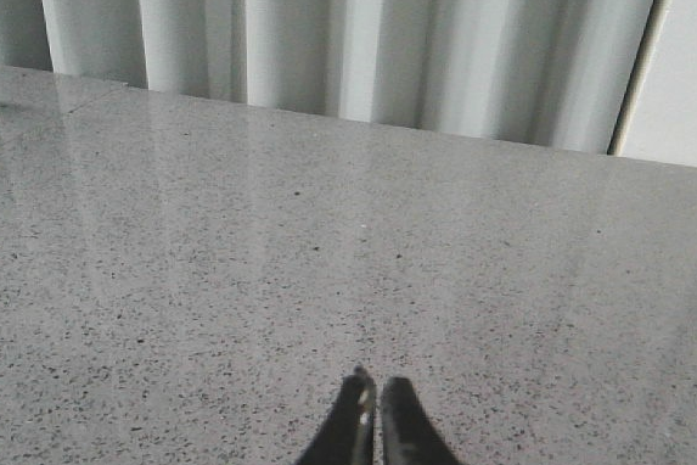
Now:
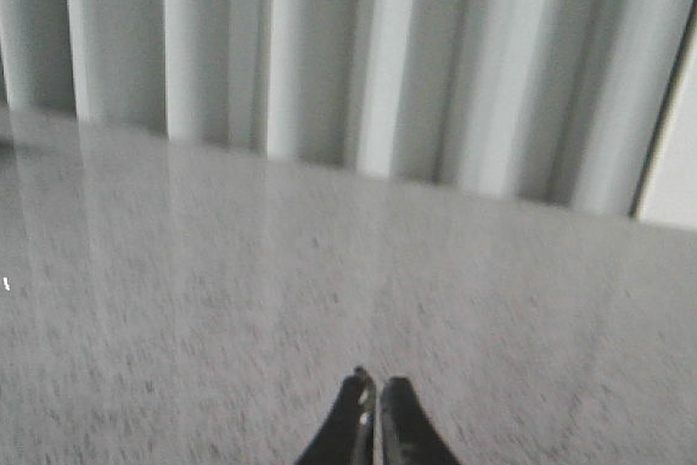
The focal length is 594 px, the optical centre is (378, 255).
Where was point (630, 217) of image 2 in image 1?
[608, 155]
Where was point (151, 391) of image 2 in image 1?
[142, 344]
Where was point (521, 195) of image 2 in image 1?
[501, 136]
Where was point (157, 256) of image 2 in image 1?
[142, 213]
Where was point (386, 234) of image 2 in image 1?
[366, 182]
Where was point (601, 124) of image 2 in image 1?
[580, 61]
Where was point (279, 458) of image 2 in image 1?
[263, 401]
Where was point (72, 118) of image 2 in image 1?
[49, 74]
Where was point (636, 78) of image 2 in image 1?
[614, 13]
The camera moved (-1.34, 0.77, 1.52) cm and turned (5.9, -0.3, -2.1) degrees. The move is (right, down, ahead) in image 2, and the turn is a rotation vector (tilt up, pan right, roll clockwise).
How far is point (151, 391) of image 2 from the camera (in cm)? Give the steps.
In image 1: (142, 344)
Lens distortion: small
With the camera's turn undone = (142, 344) rotated by (-5.9, 0.3, 2.1) degrees = (137, 399)
Parallax in x = 137 - 151 = -14 px
Pixels from centre = 137 - 378 = -241 px
Depth = (focal length × move right - pixels from centre × move ahead) / parallax = (594 × (-1.34) - (-241) × 1.52) / (-14) = (-795.96 - (-366.32)) / (-14) = -429.64 / (-14) = 30.7 cm
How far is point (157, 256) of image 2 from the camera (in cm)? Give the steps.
In image 1: (142, 213)
Lens distortion: small
With the camera's turn undone = (142, 213) rotated by (-5.9, 0.3, 2.1) degrees = (147, 266)
Parallax in x = 147 - 157 = -10 px
Pixels from centre = 147 - 378 = -231 px
Depth = (focal length × move right - pixels from centre × move ahead) / parallax = (594 × (-1.34) - (-231) × 1.52) / (-10) = (-795.96 - (-351.12)) / (-10) = -444.84 / (-10) = 44.5 cm
